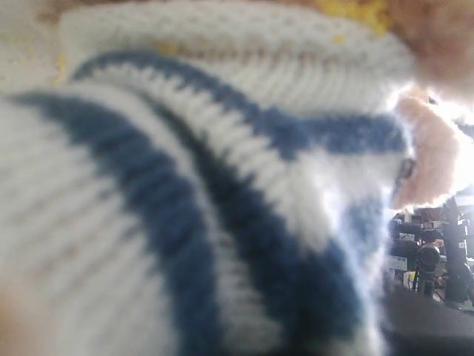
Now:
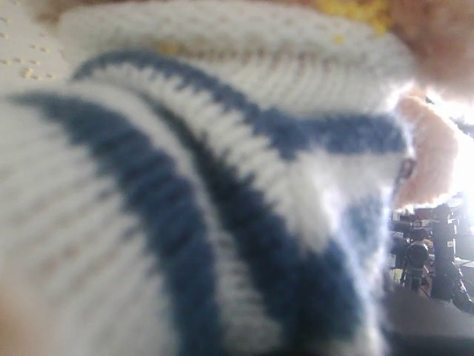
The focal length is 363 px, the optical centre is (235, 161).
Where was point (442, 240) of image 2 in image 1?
[453, 241]
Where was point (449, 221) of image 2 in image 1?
[459, 222]
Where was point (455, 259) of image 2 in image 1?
[468, 260]
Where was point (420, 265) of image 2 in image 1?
[432, 267]
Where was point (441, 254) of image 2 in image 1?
[452, 255]
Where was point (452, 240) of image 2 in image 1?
[463, 241]
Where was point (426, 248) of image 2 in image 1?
[438, 250]
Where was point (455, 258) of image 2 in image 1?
[467, 259]
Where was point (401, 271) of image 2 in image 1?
[413, 274]
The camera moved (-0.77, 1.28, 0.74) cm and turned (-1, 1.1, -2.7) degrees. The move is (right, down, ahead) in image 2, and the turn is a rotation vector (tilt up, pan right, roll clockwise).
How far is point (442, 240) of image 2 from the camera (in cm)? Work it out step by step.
In image 1: (453, 241)
Lens distortion: small
With the camera's turn undone = (453, 241) rotated by (1, -1.1, 2.7) degrees = (439, 243)
Disparity in x = 439 − 442 = -3 px, too small to triangulate
Depth by eye ≈ 124.6 cm
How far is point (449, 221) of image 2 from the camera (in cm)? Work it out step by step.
In image 1: (459, 222)
Lens distortion: small
With the camera's turn undone = (459, 222) rotated by (1, -1.1, 2.7) degrees = (446, 225)
Disparity in y = 225 − 221 = 4 px, too small to triangulate
Depth by eye ≈ 123.7 cm
